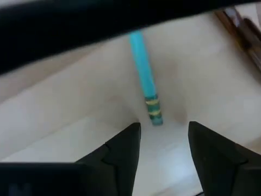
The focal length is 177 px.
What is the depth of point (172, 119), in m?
0.110
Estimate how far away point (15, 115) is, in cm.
9.4
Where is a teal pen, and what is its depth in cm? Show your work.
Location: (145, 76)
Endpoints: (134, 31), (158, 125)
Apparent span = √((158 − 134)² + (125 − 31)²) = 97 px
Real span ≈ 5.5 cm
Depth = focal length × real span ÷ apparent span = 177 × 5.5 ÷ 97 = 10.0 cm
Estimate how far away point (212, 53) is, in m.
0.101
